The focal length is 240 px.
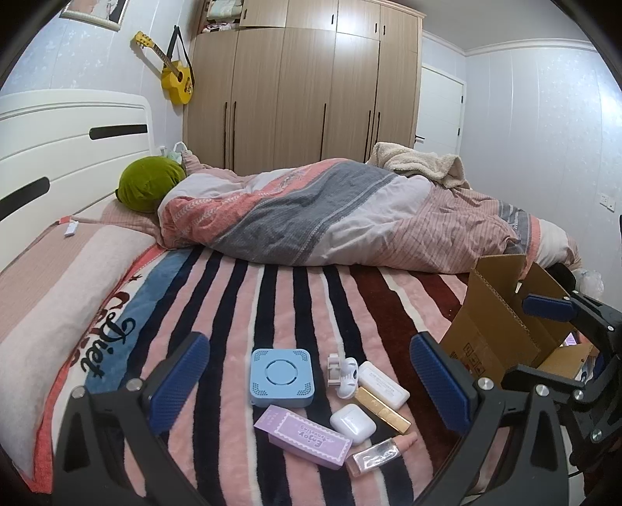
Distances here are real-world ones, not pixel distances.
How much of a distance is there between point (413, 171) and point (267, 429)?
37.52 inches

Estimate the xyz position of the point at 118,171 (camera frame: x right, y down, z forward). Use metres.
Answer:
(-0.891, -0.431, 0.784)

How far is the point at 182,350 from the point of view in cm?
8.8

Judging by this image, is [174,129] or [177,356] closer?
[177,356]

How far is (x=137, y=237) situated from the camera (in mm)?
504

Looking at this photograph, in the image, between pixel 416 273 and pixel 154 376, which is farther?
pixel 416 273

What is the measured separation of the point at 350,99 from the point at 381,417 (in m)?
2.189

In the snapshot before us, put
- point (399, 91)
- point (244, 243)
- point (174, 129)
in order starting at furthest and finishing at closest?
point (399, 91) → point (174, 129) → point (244, 243)

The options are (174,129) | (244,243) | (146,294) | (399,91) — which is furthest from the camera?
(399,91)

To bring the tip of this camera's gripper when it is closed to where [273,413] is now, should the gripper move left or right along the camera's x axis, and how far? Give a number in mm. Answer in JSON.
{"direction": "left", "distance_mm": 41}

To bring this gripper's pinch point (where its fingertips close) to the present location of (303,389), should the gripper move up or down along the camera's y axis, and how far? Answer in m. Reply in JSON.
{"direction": "down", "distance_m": 0.116}

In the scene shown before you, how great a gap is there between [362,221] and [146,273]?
518mm

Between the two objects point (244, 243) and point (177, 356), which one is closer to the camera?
point (177, 356)

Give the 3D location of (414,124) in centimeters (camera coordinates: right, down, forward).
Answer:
(100.0, -132.8, 183.5)

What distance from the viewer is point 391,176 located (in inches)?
28.24

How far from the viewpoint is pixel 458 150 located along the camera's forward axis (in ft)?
8.020

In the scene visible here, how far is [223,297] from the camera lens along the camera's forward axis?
0.431 m

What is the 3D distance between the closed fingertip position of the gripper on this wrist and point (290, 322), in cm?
27.3

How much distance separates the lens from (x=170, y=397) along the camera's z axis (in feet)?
0.226

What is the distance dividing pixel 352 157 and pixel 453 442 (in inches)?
84.35

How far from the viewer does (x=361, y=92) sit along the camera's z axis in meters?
1.664

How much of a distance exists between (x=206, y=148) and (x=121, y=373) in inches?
80.77

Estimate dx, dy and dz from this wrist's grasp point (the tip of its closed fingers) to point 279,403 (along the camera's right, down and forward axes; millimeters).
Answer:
(-36, 134, 122)

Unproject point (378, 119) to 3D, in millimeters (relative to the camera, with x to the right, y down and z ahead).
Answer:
(623, -1298, 1806)

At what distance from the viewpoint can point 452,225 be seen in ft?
1.793

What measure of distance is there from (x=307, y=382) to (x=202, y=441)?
0.152 meters

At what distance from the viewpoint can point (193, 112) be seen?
5.252 ft
